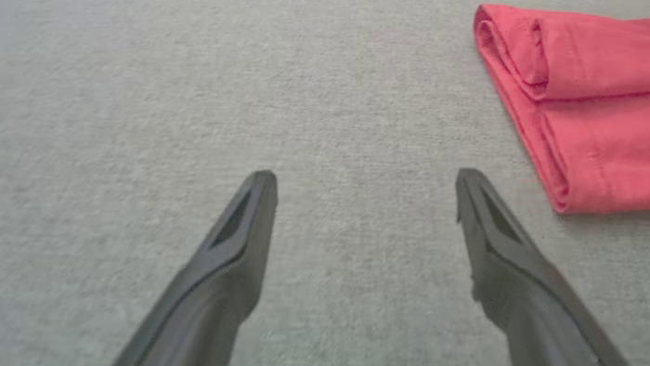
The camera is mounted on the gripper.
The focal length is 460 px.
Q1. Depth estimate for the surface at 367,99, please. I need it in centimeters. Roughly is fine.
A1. About 21cm.

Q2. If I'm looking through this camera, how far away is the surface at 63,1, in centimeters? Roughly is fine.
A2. About 30cm from the camera.

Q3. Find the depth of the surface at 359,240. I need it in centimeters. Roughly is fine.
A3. Approximately 16cm.

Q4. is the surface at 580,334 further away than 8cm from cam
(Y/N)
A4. N

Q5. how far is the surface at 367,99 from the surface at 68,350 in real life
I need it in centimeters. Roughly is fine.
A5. The distance is about 15cm.

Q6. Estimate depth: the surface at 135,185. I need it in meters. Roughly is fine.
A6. Close to 0.18m.

